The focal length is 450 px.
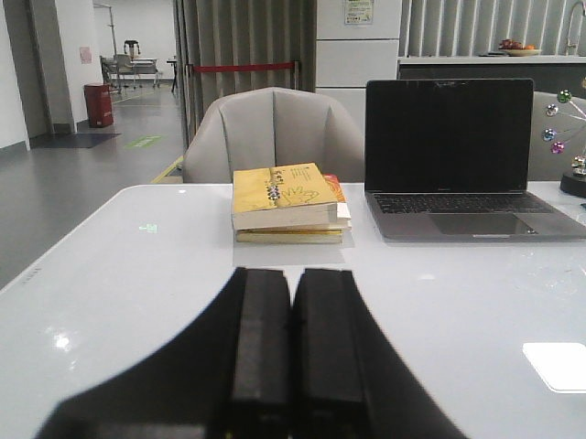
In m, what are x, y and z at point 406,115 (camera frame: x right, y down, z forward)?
(0.204, -0.150, 0.809)

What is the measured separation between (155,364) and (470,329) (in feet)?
1.43

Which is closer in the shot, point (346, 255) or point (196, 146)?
point (346, 255)

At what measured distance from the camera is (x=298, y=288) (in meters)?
0.11

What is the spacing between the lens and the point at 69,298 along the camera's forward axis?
51.0 cm

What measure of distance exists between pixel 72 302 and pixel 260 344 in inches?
19.29

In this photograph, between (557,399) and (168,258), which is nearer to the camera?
(557,399)

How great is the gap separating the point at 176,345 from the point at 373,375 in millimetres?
35

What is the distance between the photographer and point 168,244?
0.65 m

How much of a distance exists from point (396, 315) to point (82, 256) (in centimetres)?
42.1

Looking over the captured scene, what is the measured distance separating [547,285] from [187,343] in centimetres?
55.0

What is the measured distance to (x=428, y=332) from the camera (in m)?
0.44

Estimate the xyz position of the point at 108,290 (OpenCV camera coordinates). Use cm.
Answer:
(-21.6, 10.7, 52.7)

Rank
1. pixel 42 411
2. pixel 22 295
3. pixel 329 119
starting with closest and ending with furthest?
1. pixel 42 411
2. pixel 22 295
3. pixel 329 119

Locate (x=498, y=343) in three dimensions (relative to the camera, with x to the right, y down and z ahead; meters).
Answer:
(0.193, 0.136, 0.428)

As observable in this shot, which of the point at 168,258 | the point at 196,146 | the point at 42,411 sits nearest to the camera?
the point at 42,411

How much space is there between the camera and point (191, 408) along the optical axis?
0.207 ft

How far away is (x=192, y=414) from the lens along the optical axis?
0.203 feet

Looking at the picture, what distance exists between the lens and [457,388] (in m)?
0.37

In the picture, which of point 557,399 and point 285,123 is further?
point 285,123

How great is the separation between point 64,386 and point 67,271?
8.94 inches

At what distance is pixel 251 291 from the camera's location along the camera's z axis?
4.10 inches

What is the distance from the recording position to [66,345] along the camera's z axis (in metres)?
0.43
